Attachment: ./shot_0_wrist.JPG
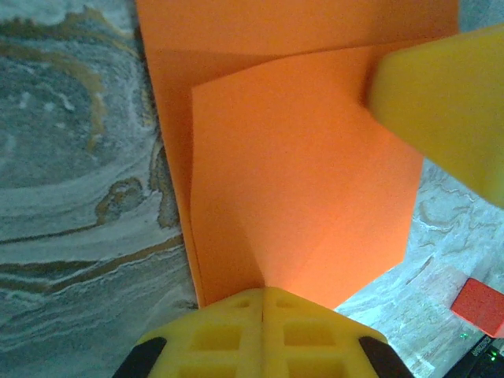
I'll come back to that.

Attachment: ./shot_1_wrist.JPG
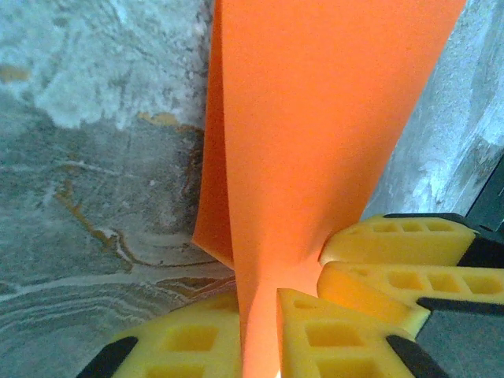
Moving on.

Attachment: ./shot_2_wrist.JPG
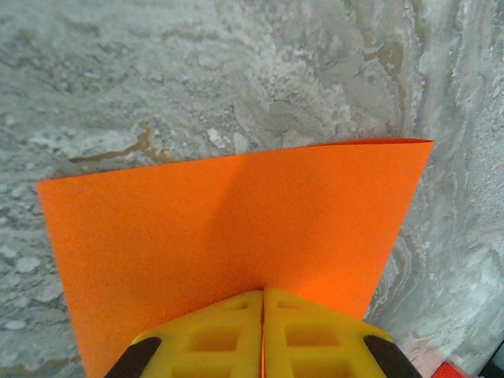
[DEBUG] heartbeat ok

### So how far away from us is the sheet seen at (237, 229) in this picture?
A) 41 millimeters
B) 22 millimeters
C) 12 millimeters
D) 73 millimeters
D

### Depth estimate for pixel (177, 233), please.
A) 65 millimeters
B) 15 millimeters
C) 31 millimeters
A

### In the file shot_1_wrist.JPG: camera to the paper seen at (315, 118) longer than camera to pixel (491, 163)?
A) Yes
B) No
B

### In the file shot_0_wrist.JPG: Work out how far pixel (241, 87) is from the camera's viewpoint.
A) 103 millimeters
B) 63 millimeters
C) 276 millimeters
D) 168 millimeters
B

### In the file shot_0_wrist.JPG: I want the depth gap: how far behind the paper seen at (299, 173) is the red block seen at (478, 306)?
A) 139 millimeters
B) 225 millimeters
A

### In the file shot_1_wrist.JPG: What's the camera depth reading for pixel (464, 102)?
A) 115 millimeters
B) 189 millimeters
B

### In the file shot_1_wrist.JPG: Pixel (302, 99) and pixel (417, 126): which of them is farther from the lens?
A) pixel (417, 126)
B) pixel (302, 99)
A

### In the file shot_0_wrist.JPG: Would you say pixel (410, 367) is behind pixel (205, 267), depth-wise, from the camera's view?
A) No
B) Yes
B

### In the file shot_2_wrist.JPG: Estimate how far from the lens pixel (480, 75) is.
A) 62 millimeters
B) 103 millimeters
B

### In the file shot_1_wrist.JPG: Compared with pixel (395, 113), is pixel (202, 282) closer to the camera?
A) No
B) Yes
B

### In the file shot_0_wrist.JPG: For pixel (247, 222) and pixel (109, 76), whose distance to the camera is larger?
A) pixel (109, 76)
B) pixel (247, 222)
B

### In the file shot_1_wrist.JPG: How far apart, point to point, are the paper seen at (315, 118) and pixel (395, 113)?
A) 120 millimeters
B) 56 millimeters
B

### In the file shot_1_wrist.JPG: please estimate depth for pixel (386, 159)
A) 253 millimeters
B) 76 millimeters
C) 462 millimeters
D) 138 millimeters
D

